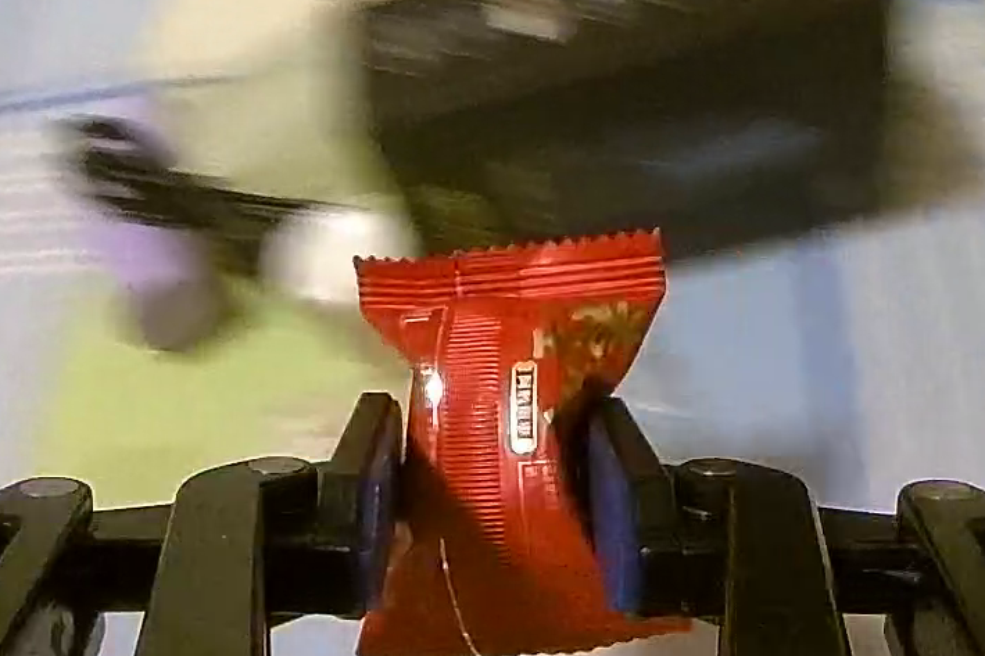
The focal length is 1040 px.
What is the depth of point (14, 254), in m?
0.326
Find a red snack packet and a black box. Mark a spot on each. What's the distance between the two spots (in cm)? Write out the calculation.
Red snack packet: pixel (508, 436), depth ≈ 12.9 cm
Black box: pixel (633, 75), depth ≈ 21.7 cm
Offset across the image ≈ 6.1 cm
Depth offset = 21.7 − 12.9 = 8.8 cm
Distance = √(offset across the image² + depth offset²) = √(6.1² + 8.8²) = 10.7 cm
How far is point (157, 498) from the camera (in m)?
0.260
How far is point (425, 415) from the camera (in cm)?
13.3
